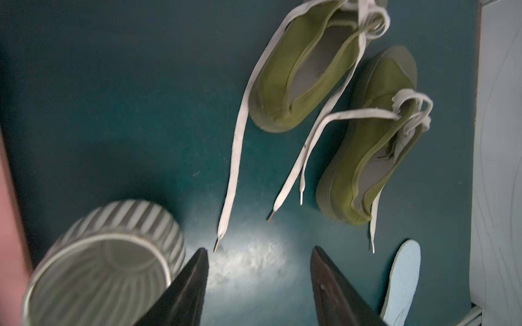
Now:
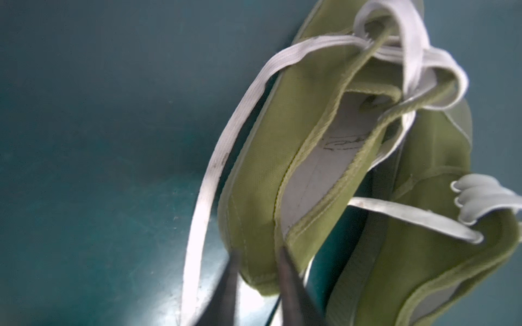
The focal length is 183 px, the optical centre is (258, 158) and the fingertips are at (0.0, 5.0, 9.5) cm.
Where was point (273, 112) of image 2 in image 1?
[287, 37]
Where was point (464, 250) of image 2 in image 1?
[391, 124]
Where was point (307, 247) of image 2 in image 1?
[302, 109]
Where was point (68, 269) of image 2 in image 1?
[173, 131]
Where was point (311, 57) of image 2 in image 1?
[312, 9]
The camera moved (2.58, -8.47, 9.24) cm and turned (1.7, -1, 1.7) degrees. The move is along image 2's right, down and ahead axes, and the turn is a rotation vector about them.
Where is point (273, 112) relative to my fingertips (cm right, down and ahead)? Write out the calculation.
Same point in image 1: (287, 37)
Lens distortion: small, but non-square pixels can throw off triangulation
Depth ≈ 11.7 cm
Right of the camera ≈ 0.9 cm
Down from the camera ≈ -2.7 cm
From the fingertips = (right, down, depth) - fingertips = (0.9, -2.7, 11.7) - (0.0, 5.0, 9.5) = (0.9, -7.7, 2.2) cm
Between the fingers? no
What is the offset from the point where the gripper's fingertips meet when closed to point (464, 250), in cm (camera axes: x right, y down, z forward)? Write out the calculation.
Same point in image 1: (391, 124)
Lens distortion: small
Without the rotation = (391, 124) rotated by (-1.7, 1, -1.7) degrees = (394, 125)
Parallax in y = 125 - 250 = -125 px
Pixels from centre = 125 - 158 = -33 px
Depth = (focal length × move down - pixels from centre × move ahead) / parallax = (183 × (-8.47) - (-33) × 9.24) / (-125) = (-1550.01 - (-304.92)) / (-125) = -1245.09 / (-125) = 10.0 cm
Right of the camera ≈ 11.3 cm
Down from the camera ≈ 4.7 cm
From the fingertips = (right, down, depth) - fingertips = (11.3, 4.7, 10.0) - (0.0, 5.0, 9.5) = (11.3, -0.3, 0.5) cm
Between the fingers? no
